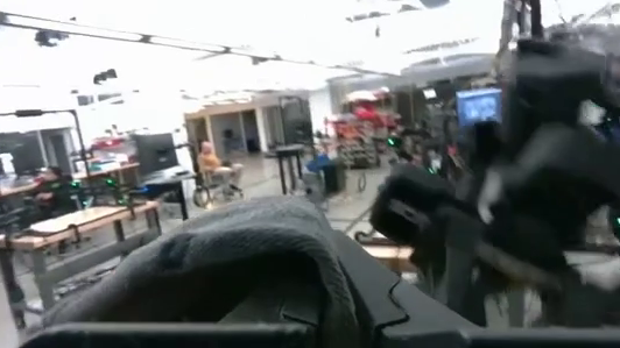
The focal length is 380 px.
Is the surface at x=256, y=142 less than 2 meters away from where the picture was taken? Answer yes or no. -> no
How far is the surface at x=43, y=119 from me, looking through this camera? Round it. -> Somewhere near 4.2 meters.
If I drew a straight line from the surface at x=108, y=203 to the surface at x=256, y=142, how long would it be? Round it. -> I'd say 2.3 meters.
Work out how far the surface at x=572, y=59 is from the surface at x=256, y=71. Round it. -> Roughly 5.2 meters.
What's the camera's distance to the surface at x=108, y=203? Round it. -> That's 3.7 meters.
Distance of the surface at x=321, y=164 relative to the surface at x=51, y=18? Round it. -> It comes to 3.7 meters.
